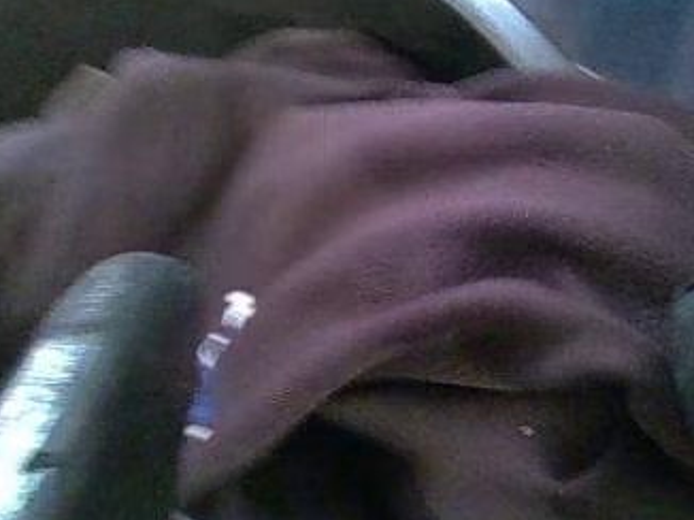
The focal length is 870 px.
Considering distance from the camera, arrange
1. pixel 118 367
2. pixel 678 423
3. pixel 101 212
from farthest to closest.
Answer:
pixel 101 212, pixel 678 423, pixel 118 367

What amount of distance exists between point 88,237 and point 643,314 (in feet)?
0.429

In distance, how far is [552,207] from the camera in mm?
114

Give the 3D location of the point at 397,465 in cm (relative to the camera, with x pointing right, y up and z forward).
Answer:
(0.7, -2.8, 12.2)

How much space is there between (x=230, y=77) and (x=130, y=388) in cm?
13.5

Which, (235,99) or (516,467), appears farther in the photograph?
(235,99)

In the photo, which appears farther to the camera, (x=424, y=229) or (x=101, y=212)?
(x=101, y=212)

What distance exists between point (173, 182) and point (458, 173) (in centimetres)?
8.7

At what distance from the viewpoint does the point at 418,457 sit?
11.6 cm

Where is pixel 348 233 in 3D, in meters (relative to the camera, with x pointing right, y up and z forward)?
(0.000, 0.004, 0.130)

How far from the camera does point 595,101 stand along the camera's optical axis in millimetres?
151

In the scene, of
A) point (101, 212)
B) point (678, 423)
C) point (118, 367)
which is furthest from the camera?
point (101, 212)

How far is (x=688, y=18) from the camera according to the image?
31.6 centimetres

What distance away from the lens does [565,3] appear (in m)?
0.356

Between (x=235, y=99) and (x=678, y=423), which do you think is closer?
(x=678, y=423)

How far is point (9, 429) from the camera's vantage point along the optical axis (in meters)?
0.067

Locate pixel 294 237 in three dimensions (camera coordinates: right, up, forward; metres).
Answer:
(-0.009, 0.004, 0.145)

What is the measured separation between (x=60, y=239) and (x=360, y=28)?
0.089m

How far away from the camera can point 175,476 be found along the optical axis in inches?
3.56

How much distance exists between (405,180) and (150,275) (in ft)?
0.171

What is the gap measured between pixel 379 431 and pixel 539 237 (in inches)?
1.32

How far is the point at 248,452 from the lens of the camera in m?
0.125

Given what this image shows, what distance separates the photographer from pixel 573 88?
15.4cm
